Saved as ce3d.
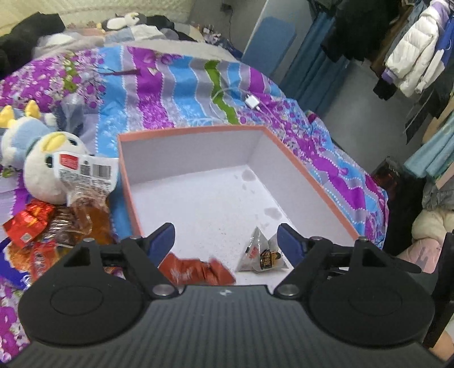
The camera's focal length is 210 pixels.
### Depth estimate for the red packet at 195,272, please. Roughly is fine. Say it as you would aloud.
twenty-six centimetres

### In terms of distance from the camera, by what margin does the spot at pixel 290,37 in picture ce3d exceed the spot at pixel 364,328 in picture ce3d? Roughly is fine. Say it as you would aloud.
one hundred twenty-nine centimetres

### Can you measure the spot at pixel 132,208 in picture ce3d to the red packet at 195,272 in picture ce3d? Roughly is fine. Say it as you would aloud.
twelve centimetres

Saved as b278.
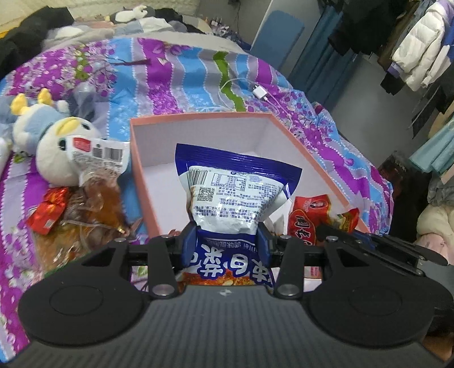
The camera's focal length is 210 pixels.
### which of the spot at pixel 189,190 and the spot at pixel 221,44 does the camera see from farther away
the spot at pixel 221,44

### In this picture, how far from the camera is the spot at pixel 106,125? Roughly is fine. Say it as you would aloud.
forty-two centimetres

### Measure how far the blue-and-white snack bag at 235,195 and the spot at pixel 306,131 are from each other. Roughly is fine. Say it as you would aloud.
fifty-nine centimetres

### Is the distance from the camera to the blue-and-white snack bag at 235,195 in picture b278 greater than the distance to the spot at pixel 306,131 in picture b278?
no

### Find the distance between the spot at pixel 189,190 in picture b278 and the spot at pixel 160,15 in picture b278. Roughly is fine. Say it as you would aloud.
one hundred fifty centimetres

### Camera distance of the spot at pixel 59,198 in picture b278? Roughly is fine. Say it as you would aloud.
twenty-seven centimetres

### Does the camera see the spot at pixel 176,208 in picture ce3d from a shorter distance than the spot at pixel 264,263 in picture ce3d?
no

